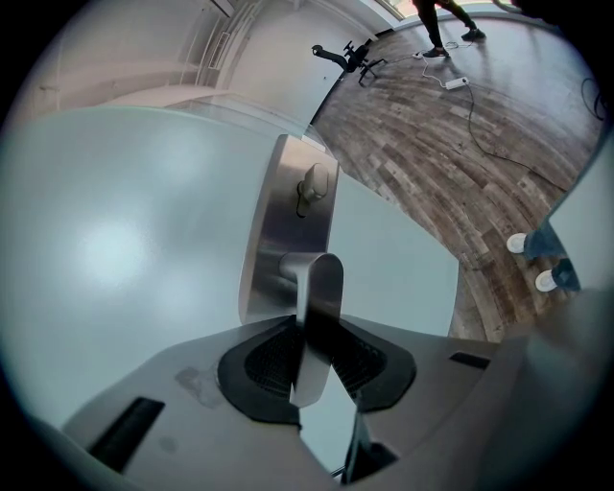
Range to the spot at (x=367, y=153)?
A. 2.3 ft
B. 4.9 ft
B.
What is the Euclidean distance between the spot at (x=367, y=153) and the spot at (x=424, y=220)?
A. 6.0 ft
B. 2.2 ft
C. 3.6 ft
C.
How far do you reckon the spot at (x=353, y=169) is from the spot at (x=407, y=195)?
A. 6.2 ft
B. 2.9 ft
B.
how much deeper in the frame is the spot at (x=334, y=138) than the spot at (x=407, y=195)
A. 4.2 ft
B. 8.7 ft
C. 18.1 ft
A.
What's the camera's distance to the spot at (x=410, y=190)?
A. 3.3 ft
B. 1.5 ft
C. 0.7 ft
A.
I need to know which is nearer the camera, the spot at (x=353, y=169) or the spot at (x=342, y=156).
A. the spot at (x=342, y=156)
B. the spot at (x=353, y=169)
B.
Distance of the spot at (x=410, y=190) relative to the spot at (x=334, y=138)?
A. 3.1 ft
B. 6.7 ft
B.
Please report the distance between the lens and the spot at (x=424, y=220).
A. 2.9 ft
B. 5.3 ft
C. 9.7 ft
A.
